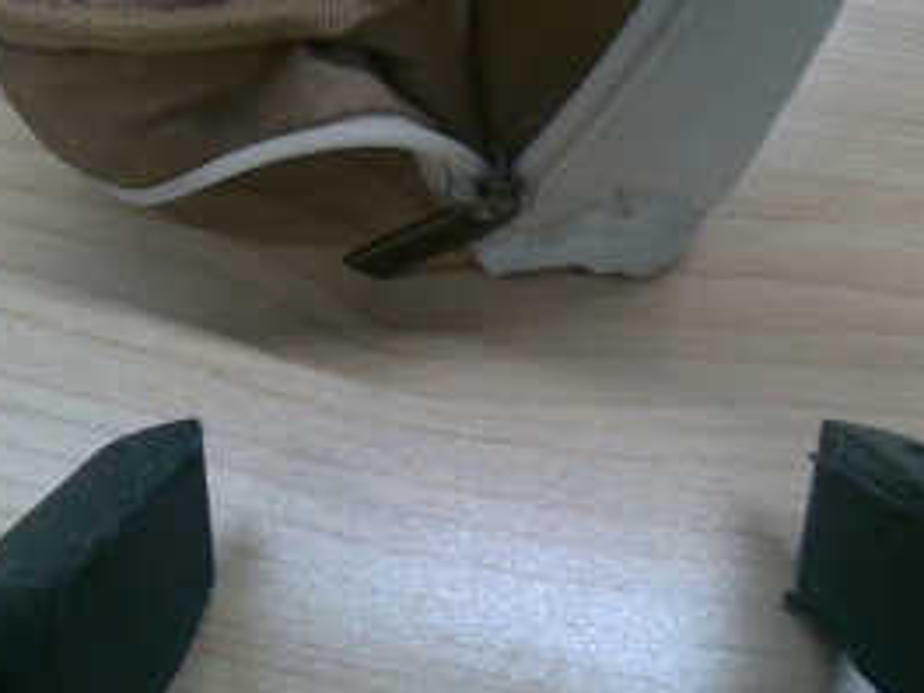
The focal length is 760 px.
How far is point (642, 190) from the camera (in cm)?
10.9
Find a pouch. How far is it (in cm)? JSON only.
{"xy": [579, 113], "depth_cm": 9.2}
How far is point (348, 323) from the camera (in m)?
0.122
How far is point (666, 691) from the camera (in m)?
0.096
